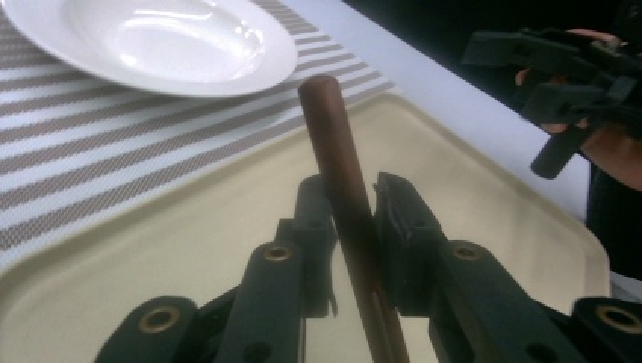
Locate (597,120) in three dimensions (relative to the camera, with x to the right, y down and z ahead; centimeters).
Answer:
(16.7, -3.7, 19.7)

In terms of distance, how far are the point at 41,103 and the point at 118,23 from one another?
4.64 inches

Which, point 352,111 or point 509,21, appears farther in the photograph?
point 509,21

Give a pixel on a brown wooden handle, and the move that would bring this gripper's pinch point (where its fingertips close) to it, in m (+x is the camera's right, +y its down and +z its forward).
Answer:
[329,129], offset (-0.008, -0.019, -0.043)

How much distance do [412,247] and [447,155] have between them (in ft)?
0.971

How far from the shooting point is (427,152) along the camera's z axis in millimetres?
331

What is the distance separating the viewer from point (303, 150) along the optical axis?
0.870ft

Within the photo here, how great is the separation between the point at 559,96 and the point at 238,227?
0.198 m

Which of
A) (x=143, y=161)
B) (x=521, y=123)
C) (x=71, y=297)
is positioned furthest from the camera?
(x=521, y=123)

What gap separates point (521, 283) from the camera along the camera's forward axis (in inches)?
9.86

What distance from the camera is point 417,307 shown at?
0.076 metres

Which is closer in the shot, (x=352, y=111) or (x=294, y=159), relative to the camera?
(x=294, y=159)

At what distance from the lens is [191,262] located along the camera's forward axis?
0.569 ft

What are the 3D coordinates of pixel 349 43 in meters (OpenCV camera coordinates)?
(0.039, -0.194, 0.459)

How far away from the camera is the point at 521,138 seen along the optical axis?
447mm

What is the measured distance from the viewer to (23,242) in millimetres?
155

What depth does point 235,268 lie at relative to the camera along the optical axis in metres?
0.180

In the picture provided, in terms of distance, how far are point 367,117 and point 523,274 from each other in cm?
19.5
